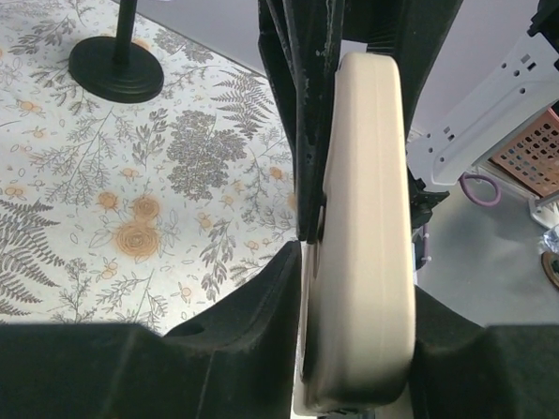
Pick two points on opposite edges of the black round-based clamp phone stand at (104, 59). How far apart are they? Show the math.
Actual span: about 9.8 cm
Edge pixels: (69, 73), (140, 47)
Span in the image = sqrt((140 - 69)^2 + (73 - 47)^2) = 76 px
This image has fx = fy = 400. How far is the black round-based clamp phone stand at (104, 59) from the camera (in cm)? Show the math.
Distance from the camera = focal length * actual span / span in the image = 400 * 9.8 / 76 = 51.6 cm
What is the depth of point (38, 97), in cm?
46.4
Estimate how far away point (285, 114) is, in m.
0.131
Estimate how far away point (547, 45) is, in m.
0.366
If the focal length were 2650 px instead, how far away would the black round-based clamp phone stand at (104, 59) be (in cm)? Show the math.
Distance from the camera = focal length * actual span / span in the image = 2650 * 9.8 / 76 = 341.7 cm
